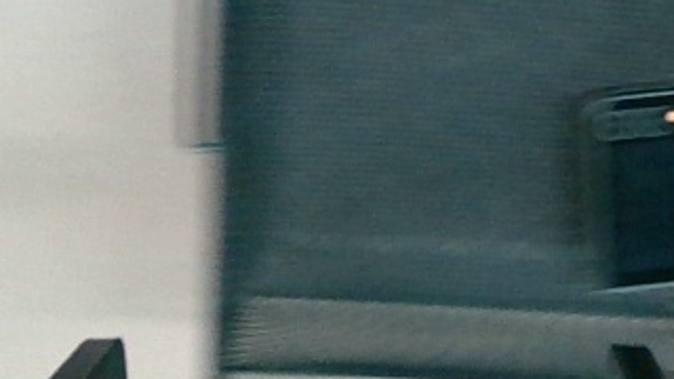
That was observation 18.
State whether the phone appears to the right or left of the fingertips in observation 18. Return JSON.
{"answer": "right"}
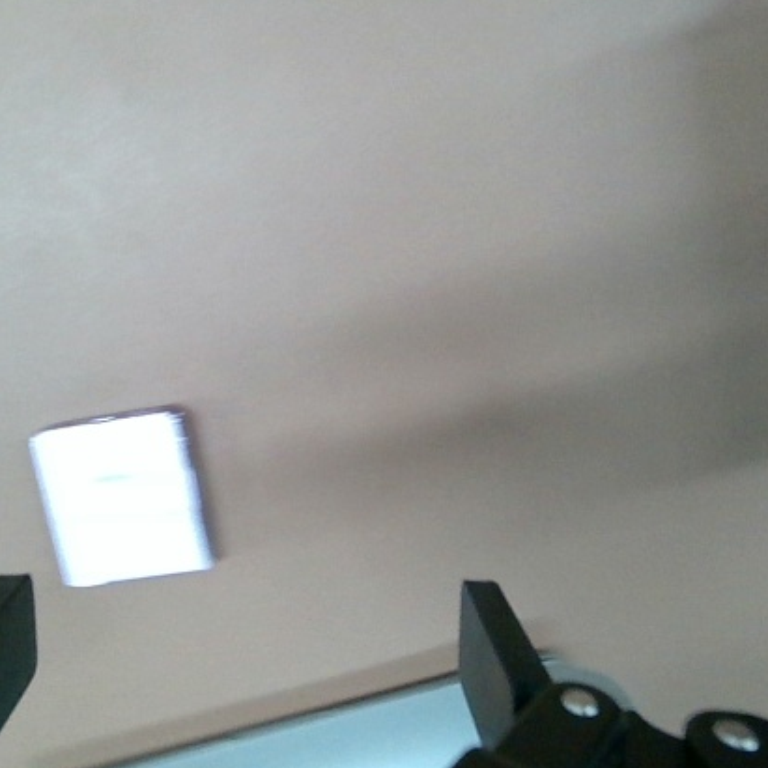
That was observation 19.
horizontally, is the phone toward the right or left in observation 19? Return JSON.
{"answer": "left"}
